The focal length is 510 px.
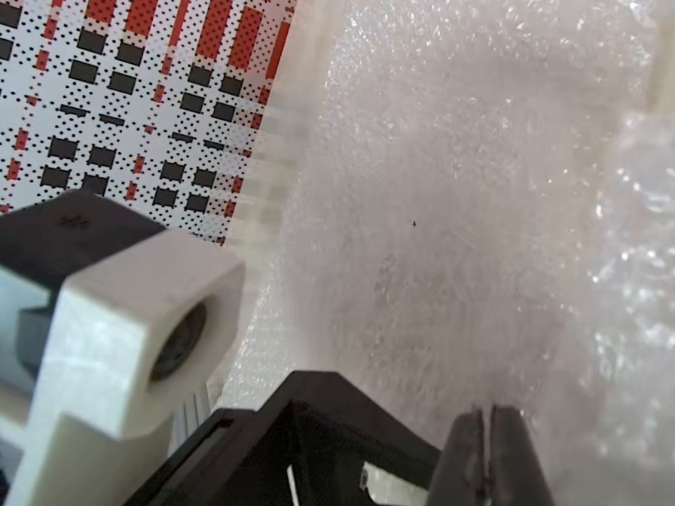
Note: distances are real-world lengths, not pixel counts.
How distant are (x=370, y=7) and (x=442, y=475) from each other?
33.0cm

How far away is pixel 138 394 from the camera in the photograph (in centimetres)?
12.0

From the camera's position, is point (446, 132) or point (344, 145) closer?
point (446, 132)

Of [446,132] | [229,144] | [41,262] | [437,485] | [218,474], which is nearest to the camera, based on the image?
[437,485]

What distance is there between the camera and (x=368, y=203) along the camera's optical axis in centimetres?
30.6

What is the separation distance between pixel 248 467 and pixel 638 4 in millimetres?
186

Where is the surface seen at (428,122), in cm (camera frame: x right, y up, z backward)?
(4.7, 6.4, -25.8)

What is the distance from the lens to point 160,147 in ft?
2.16

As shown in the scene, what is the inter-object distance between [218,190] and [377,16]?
40.8cm

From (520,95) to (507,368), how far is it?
10.2 cm

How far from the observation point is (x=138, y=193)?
675 mm

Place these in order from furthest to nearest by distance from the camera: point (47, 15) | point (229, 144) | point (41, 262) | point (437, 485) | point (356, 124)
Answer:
point (229, 144) > point (47, 15) > point (356, 124) > point (41, 262) > point (437, 485)

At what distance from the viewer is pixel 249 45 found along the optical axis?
63.9 centimetres

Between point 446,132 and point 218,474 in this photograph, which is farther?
point 446,132

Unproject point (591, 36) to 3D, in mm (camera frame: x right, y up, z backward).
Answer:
(90, 72, -159)

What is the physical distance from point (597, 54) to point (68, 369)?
0.17 meters

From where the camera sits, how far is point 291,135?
490mm

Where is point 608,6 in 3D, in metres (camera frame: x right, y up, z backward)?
(0.094, 0.080, -0.152)

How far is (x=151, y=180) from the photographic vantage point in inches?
26.48

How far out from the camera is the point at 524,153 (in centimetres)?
18.5

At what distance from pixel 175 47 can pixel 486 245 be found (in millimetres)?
530

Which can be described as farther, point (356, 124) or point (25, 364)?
point (356, 124)

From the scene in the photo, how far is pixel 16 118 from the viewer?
2.002ft
